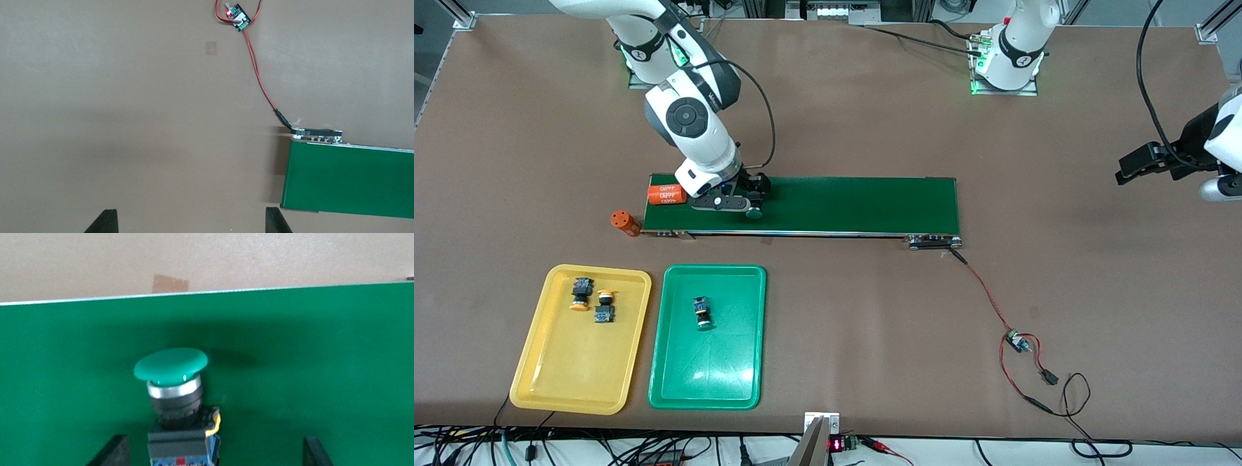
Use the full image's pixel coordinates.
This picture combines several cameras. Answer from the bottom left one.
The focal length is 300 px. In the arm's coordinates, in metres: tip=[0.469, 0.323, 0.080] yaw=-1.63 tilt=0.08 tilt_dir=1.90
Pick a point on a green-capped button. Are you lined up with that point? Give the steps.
Green-capped button: at (178, 427)
Where the gripper would land: (219, 441)
Gap right in the picture ≈ -0.020 m
Gap up in the picture ≈ 0.014 m
Picture right, in the arm's axes = (cos(yaw), sin(yaw)) = (cos(-1.63), sin(-1.63)) = (-0.059, -0.998)
Picture up, in the arm's axes = (-sin(yaw), cos(yaw)) = (0.998, -0.059)
Move = gap right × picture right + gap up × picture up = -0.020 × (-0.059, -0.998) + 0.014 × (0.998, -0.059) = (0.015, 0.019) m
New position = tip + move = (0.469, 0.323) + (0.015, 0.019) = (0.484, 0.342) m
Length of the move = √(0.015² + 0.019²) = 0.024 m
Lined up (within 0.02 m)? 0.024 ≥ 0.02, so no
